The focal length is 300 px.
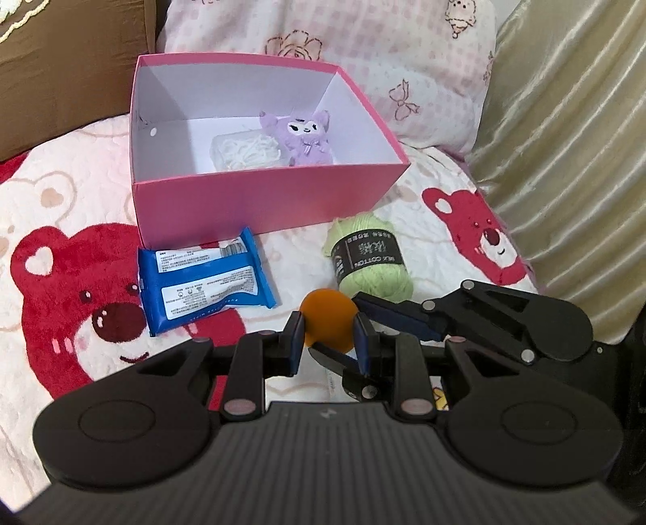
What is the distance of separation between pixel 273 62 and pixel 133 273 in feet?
0.929

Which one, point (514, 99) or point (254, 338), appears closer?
point (254, 338)

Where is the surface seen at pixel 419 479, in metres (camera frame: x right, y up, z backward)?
(0.016, -0.039, -0.040)

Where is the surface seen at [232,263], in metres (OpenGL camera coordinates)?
(-0.081, -0.006, -0.248)

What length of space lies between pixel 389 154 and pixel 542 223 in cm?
59.6

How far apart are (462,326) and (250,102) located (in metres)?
0.358

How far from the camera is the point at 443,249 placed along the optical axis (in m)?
0.400

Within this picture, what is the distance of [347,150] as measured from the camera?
37.4cm

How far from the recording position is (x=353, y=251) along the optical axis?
0.281 m

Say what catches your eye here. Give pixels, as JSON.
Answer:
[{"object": "blanket", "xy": [60, 202]}]

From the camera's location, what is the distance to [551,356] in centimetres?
10.7

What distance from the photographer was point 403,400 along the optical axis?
0.064 meters

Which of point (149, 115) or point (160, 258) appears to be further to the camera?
point (149, 115)

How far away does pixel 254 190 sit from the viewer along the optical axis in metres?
0.233

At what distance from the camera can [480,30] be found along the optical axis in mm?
378

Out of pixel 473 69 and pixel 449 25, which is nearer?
pixel 449 25

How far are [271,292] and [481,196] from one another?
437 millimetres

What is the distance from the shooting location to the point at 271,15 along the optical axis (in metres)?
0.295
